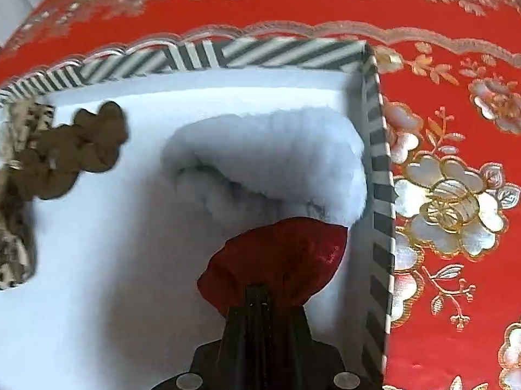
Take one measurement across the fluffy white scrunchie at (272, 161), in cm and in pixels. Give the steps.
True size: about 4.4 cm
Opposite edges: (260, 114), (266, 225)
Apparent size = sqrt((266 - 260)^2 + (225 - 114)^2) = 111 px
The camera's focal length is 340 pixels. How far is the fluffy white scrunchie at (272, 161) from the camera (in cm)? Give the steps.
Depth = focal length * true size / apparent size = 340 * 4.4 / 111 = 13.5 cm
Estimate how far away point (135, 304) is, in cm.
15.0
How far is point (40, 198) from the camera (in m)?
0.186
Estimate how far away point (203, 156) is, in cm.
12.6
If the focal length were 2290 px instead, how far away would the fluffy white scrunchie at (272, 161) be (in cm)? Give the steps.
Depth = focal length * true size / apparent size = 2290 * 4.4 / 111 = 90.8 cm
